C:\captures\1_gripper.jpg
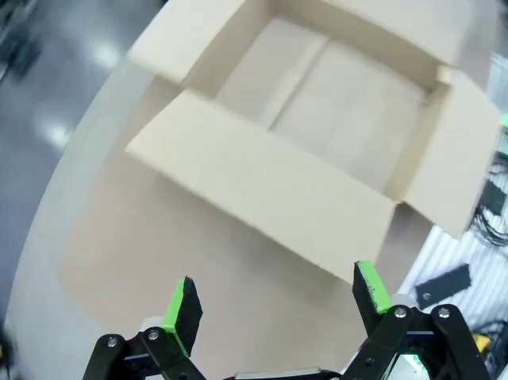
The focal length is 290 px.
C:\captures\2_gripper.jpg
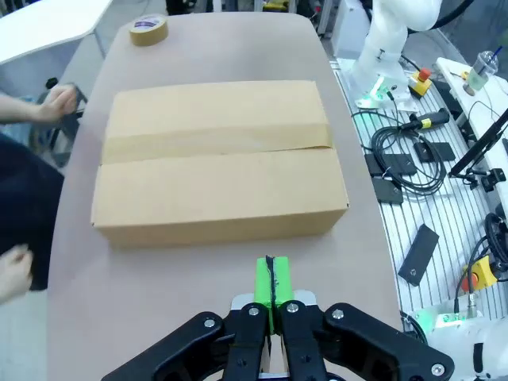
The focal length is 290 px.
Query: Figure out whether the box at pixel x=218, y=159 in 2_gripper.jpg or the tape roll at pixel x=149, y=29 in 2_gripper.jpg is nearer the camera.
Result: box
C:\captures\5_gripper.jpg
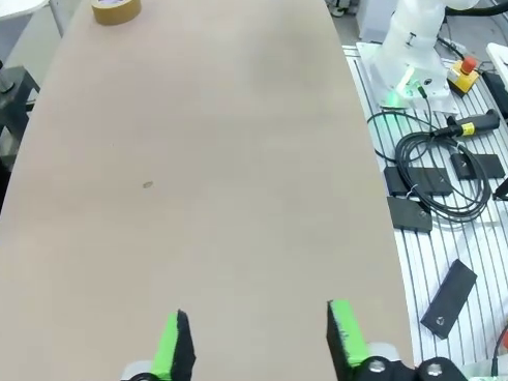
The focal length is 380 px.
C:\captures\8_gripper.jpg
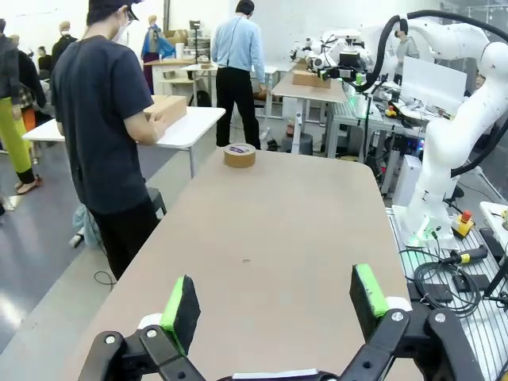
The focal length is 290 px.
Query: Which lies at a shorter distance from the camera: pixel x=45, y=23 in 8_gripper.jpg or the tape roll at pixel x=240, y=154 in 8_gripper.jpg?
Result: tape roll at pixel x=240, y=154 in 8_gripper.jpg
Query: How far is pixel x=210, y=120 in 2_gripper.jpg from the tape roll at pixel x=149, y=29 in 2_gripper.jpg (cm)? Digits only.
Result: 44.1
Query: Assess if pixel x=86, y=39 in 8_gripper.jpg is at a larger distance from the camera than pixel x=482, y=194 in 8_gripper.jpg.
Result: no
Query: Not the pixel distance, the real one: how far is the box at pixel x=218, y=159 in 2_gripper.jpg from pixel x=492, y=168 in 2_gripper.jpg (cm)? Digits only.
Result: 82.9
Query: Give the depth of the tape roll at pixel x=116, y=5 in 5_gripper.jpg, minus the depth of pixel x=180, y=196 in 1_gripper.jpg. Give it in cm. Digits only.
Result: 20.2
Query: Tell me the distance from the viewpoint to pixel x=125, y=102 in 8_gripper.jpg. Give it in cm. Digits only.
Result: 78.0
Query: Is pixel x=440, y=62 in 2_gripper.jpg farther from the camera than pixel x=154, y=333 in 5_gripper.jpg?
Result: yes
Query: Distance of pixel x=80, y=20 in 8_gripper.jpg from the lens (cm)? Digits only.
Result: 433.1
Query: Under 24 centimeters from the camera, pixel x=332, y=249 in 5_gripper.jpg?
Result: no
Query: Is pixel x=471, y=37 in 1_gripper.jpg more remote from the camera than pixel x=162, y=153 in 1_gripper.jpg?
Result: yes
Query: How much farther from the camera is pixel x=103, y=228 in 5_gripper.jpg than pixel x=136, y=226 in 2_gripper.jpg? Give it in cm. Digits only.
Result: 13.8
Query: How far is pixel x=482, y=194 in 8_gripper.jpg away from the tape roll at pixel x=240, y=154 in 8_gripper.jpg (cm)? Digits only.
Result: 326.8
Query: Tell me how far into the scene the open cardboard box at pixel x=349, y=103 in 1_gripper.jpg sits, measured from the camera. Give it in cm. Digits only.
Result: 46.6
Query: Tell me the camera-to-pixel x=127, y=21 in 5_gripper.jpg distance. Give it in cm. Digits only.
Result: 73.5
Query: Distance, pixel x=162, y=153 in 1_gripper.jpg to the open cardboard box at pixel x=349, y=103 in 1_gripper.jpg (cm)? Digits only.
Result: 32.6
